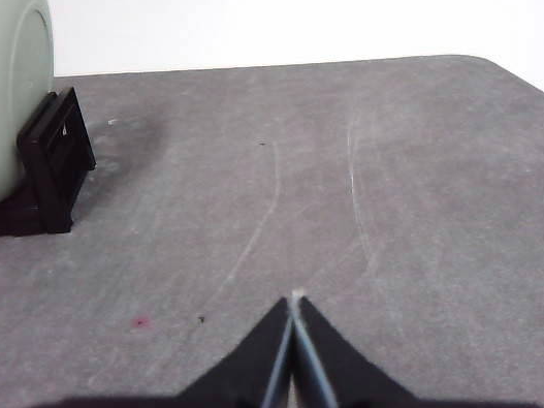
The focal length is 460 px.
The surface at <274, 284> has a depth from the camera of 30.8 cm.
The surface at <67, 95> has a depth from the camera of 41.1 cm.
The surface at <227, 222> has a depth from the camera of 37.2 cm.
The surface at <2, 222> has a depth from the camera of 36.2 cm.
The surface at <137, 28> has a depth from the camera of 69.4 cm.
The surface at <244, 216> has a depth from the camera of 37.8 cm.
The depth of the surface at <220, 153> is 47.9 cm.
